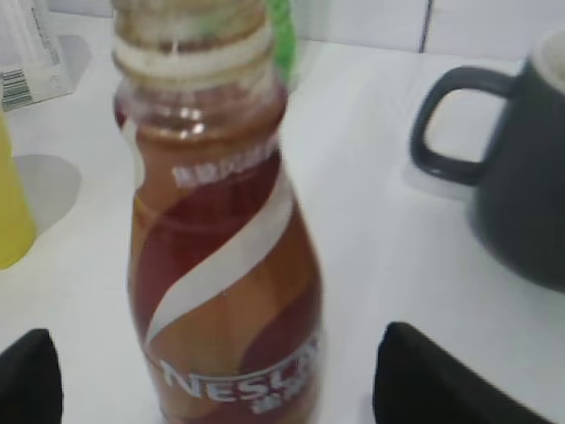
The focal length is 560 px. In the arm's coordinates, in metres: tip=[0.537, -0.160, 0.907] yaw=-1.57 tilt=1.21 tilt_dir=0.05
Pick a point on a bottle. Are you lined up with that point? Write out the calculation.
Bottle: at (224, 264)
Where the gripper would land if lowered straight down: (220, 372)
Gap right in the picture ≈ 0.003 m
Gap up in the picture ≈ 0.009 m
Picture right, in the arm's axes = (cos(yaw), sin(yaw)) = (cos(-1.57), sin(-1.57)) = (0.001, -1.000)
Picture up, in the arm's axes = (-sin(yaw), cos(yaw)) = (1.000, 0.001)
Move = gap right × picture right + gap up × picture up = 0.003 × (0.001, -1.000) + 0.009 × (1.000, 0.001) = (0.009, -0.003) m
New position = tip + move = (0.537, -0.160) + (0.009, -0.003) = (0.546, -0.163) m
Length of the move = √(0.009² + (-0.003)²) = 0.009 m
Lined up (within 0.02 m)? 0.009 < 0.02, so yes
